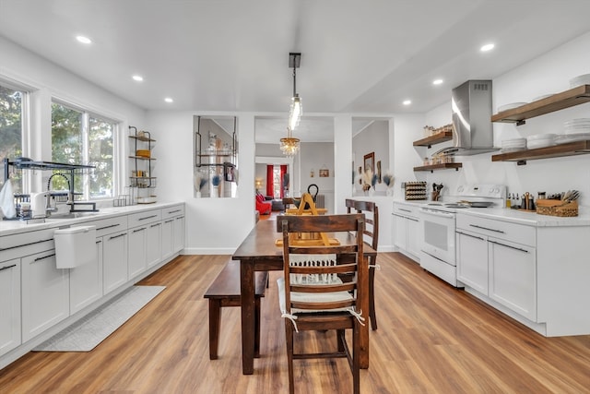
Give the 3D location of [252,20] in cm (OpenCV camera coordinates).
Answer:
(-34, -139, 222)

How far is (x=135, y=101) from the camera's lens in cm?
425

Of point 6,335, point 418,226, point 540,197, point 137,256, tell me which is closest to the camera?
point 6,335

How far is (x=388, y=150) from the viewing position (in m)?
5.84

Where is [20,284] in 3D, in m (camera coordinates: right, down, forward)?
(-1.83, 0.59, 1.88)

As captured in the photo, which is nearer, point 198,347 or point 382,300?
point 198,347

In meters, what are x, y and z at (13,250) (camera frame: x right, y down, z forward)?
(-1.84, 0.35, 1.84)

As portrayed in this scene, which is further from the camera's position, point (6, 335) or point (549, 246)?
point (549, 246)

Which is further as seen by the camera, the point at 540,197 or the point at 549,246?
the point at 540,197

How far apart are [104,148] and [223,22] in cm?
279

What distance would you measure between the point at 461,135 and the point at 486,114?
0.36m

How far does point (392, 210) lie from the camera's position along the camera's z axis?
498 centimetres

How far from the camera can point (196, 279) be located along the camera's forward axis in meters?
3.60

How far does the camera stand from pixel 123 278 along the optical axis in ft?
9.98

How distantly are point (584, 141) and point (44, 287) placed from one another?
417 cm

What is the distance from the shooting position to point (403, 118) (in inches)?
197

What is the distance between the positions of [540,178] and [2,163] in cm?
511

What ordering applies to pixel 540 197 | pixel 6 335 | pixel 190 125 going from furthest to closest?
pixel 190 125 > pixel 540 197 > pixel 6 335

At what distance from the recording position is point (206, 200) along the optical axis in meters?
4.83

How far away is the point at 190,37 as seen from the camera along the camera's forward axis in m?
2.46

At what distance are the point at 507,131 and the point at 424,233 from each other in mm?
1558

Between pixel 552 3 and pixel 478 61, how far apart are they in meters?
0.95

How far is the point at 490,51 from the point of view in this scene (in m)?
2.71
